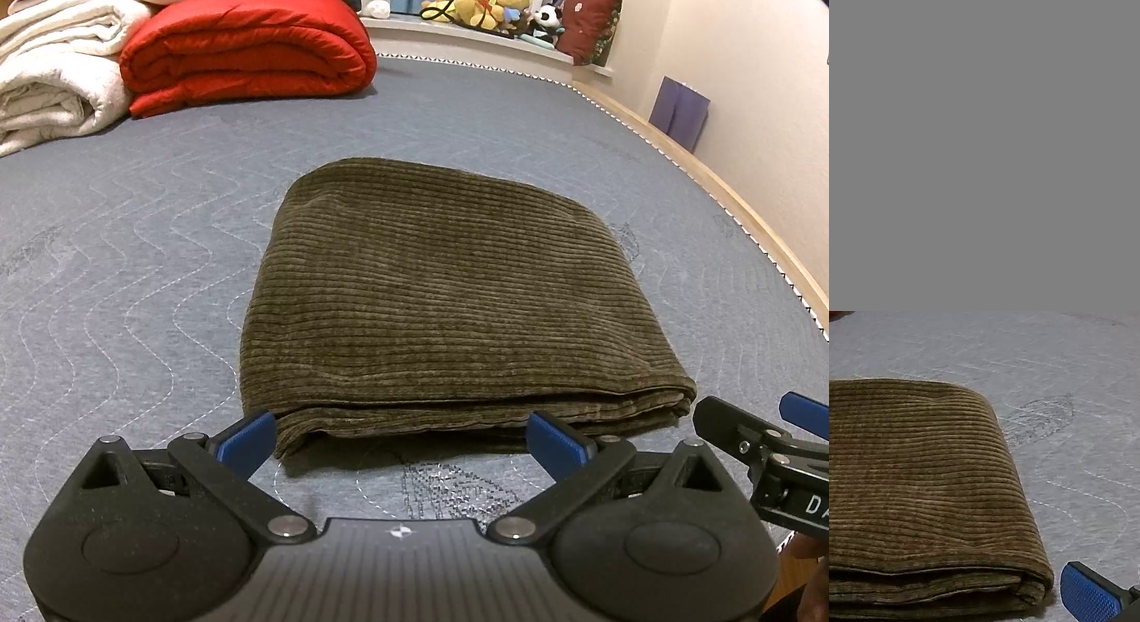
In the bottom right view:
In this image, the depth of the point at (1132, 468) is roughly 0.405 metres.
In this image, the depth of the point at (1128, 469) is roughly 0.405 metres.
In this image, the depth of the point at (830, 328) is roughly 0.771 metres.
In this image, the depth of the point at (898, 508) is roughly 0.279 metres.
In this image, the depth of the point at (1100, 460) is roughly 0.415 metres.
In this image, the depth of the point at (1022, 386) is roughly 0.549 metres.
